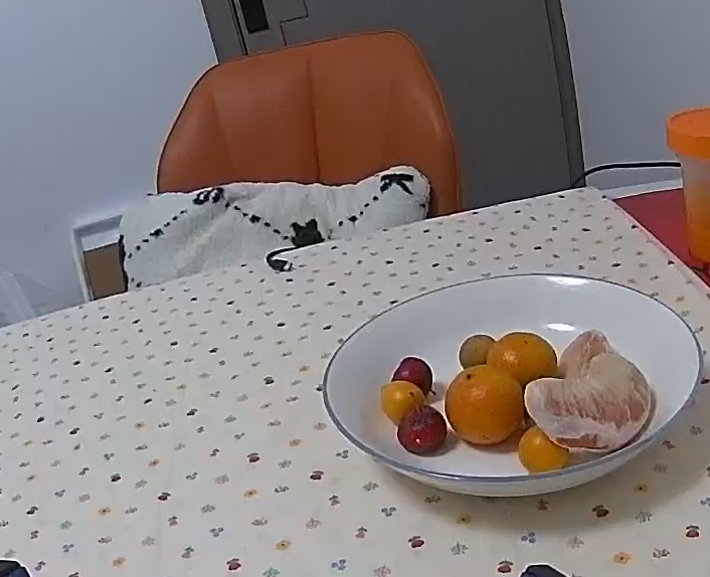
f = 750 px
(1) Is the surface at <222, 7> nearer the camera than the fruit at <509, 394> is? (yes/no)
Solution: No
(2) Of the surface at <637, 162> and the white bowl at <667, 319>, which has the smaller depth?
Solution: white bowl at <667, 319>
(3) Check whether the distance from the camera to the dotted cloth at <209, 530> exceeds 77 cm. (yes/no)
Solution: No
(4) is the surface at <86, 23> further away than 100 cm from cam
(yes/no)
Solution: Yes
